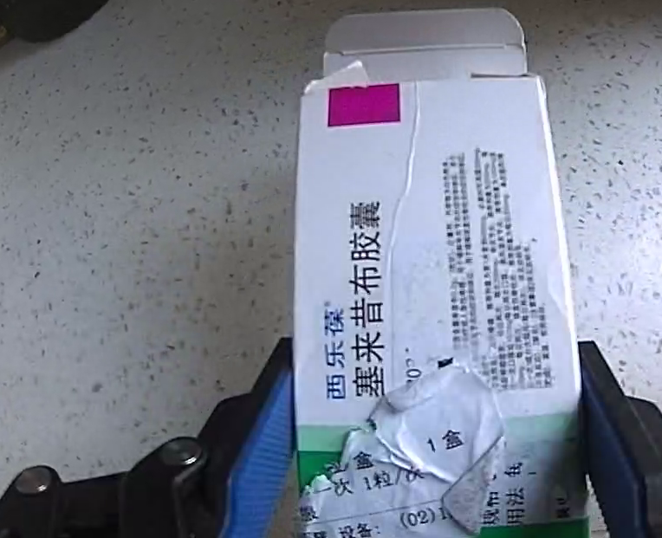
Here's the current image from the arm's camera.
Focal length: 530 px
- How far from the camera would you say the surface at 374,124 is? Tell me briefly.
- Estimated at 10.2 centimeters.
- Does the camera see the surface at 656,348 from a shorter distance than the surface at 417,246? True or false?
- False.
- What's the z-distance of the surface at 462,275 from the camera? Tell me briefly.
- Approximately 9.1 centimeters.
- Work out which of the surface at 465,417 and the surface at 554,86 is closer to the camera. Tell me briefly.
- The surface at 465,417, it seems.
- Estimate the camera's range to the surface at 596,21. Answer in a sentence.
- It's 17.8 centimeters away.
